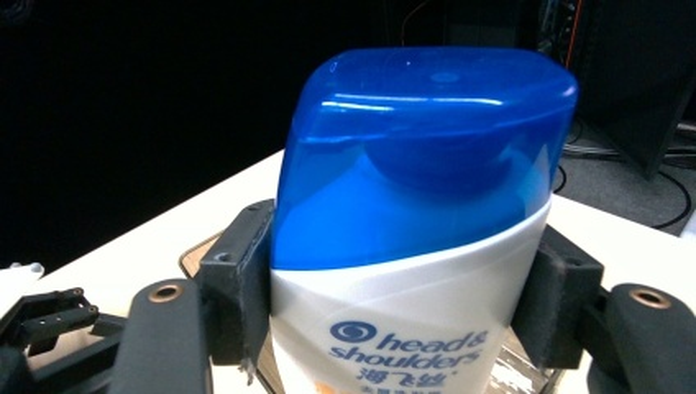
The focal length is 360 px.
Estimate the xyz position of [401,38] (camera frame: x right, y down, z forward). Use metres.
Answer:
(0.186, -0.541, 1.205)

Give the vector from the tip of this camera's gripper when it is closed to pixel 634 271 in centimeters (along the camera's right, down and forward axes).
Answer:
(23.7, 5.5, 18.9)

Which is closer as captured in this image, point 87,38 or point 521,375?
point 521,375

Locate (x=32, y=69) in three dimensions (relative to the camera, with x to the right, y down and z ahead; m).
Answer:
(-0.666, -0.272, 0.750)

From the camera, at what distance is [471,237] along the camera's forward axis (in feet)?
0.208

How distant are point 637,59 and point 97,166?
5.307 feet

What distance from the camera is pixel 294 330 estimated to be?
0.260 ft

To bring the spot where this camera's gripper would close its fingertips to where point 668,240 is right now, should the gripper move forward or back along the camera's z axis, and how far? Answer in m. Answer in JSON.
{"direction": "forward", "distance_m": 0.207}

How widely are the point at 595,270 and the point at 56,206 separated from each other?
1.106 metres

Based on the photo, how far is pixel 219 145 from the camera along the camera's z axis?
1.058 m

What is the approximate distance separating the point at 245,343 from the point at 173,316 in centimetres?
1.8

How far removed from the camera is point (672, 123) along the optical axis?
1.037m

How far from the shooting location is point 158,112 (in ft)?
3.028

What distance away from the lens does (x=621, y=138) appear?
125.6cm

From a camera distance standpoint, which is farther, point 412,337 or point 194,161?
point 194,161

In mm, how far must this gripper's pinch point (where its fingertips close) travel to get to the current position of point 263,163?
470

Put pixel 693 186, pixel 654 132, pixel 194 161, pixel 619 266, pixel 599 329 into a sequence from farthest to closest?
pixel 693 186 > pixel 654 132 > pixel 194 161 > pixel 619 266 > pixel 599 329

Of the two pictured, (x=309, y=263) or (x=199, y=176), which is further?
(x=199, y=176)

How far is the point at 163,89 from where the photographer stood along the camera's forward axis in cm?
90.6

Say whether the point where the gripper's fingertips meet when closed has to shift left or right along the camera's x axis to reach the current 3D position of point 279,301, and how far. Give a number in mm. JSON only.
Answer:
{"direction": "left", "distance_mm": 24}

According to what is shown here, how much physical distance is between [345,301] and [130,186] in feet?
3.480

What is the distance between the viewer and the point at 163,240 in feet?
1.468

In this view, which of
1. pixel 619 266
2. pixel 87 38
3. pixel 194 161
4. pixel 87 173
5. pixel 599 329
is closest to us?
pixel 599 329

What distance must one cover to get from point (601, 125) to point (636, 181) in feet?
0.791

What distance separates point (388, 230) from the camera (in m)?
0.063

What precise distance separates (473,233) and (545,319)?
0.089 feet

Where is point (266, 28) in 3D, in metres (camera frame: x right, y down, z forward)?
(-0.225, -0.478, 1.001)
